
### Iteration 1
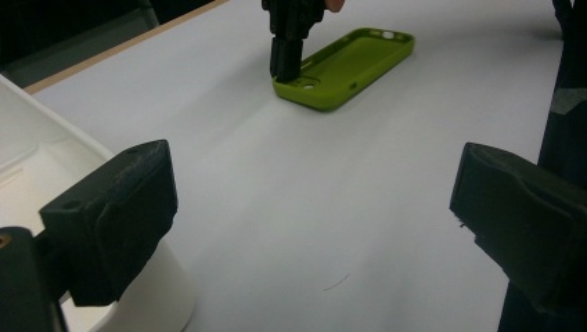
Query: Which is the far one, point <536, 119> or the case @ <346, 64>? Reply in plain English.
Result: I'd go with the case @ <346, 64>.
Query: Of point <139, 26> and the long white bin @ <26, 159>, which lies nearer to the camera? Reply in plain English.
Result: That would be the long white bin @ <26, 159>.

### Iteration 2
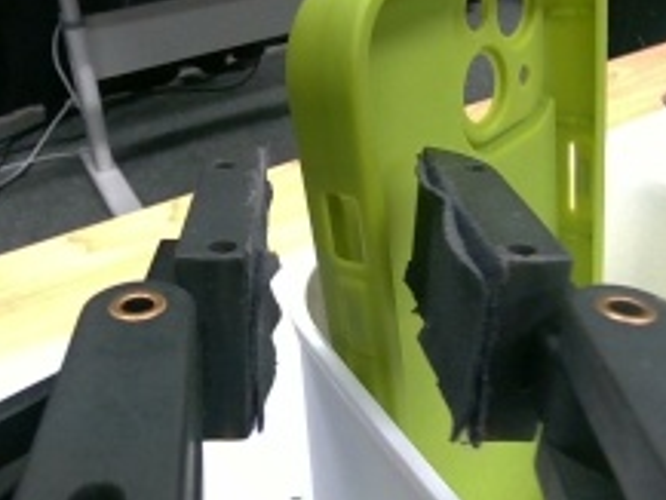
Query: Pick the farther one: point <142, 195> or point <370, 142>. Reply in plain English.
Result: Point <142, 195> is farther.
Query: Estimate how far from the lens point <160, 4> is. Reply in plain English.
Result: 157.2 centimeters or so.
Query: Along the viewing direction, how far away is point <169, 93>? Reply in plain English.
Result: Point <169, 93> sits about 204.5 centimeters away.
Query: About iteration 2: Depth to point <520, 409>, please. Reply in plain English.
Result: Roughly 8.5 centimeters from the viewpoint.
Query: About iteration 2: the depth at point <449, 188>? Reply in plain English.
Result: The depth is 9.3 centimeters.
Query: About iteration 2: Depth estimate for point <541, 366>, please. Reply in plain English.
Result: About 8.1 centimeters from the camera.
